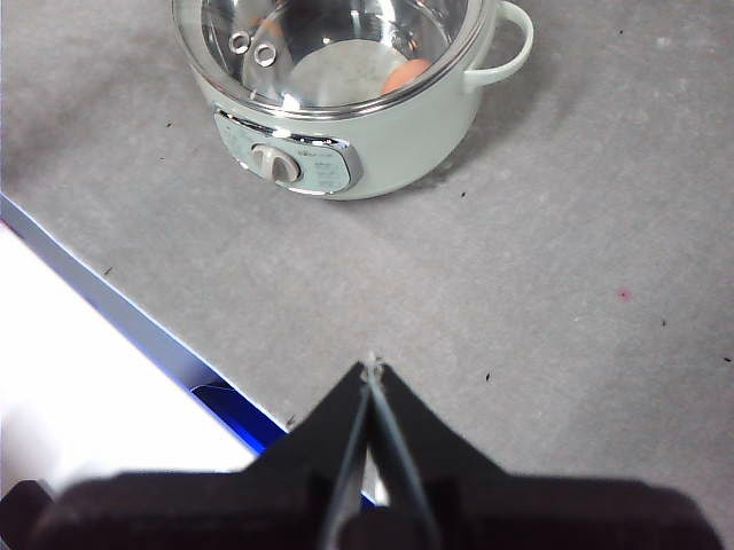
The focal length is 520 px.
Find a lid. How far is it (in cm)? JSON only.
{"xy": [291, 57], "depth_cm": 50.0}
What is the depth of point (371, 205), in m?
0.473
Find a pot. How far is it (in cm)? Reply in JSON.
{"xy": [391, 100], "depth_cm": 35.1}
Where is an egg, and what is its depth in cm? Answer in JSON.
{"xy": [408, 68], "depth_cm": 40.9}
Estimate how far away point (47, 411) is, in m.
0.436
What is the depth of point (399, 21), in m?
0.483
